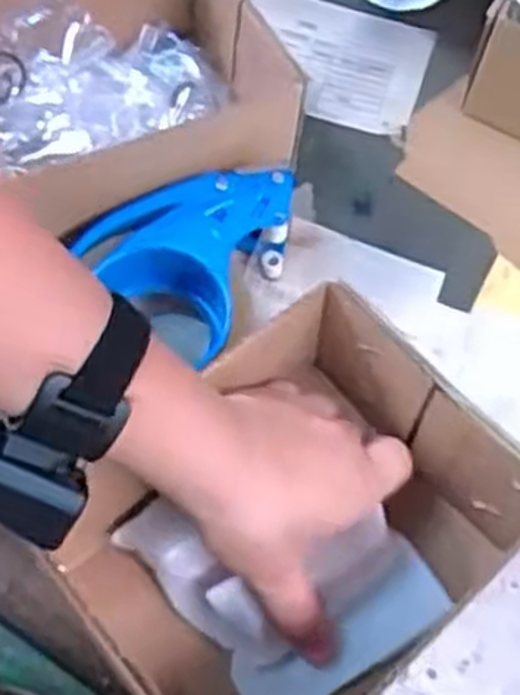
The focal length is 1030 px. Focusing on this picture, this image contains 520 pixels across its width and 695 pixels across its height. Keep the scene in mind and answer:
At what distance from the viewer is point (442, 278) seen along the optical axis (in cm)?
61.6

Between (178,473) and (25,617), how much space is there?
22.63 inches

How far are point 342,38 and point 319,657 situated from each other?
1.320ft

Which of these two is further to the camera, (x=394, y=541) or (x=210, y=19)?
(x=210, y=19)

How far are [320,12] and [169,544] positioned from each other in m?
0.395

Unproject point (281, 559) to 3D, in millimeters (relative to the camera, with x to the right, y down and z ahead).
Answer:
(9, 88, 462)

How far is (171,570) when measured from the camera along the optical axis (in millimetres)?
507

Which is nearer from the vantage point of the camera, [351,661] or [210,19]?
[351,661]

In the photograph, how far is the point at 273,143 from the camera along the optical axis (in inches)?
22.05

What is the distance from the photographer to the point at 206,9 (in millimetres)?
621

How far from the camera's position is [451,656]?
0.520 metres

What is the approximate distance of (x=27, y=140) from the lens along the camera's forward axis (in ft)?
1.852

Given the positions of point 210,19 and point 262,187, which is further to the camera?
point 210,19

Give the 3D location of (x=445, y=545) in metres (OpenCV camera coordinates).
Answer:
(0.092, 0.097, 0.542)

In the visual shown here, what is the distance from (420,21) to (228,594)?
40.4 cm

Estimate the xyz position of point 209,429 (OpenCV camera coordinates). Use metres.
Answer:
(-0.020, 0.032, 0.421)

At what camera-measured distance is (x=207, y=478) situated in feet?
1.358

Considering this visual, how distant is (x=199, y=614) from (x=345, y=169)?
288 mm

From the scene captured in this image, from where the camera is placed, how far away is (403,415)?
0.512 metres

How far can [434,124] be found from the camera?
0.669 meters

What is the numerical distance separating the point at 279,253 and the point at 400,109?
0.492 feet
